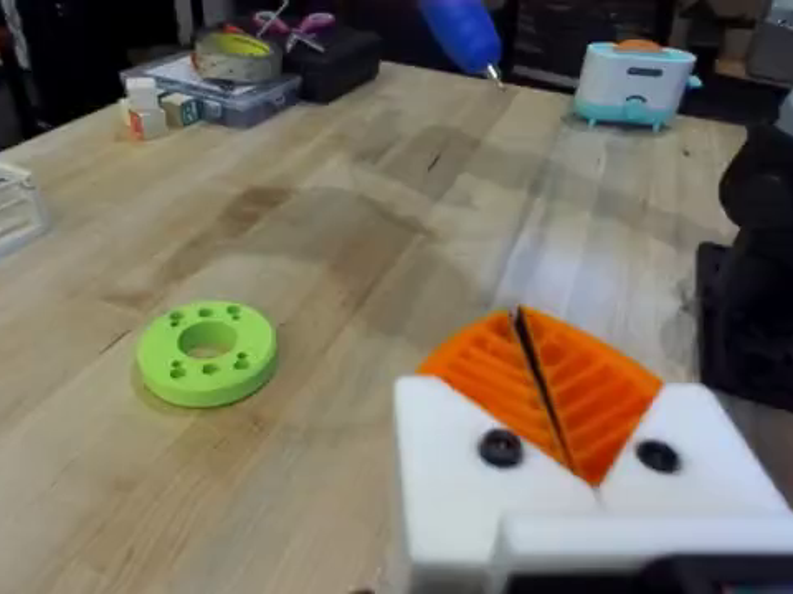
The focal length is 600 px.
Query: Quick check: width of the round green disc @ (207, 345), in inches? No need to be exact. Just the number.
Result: 3
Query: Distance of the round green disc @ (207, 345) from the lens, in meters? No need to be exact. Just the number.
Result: 0.41
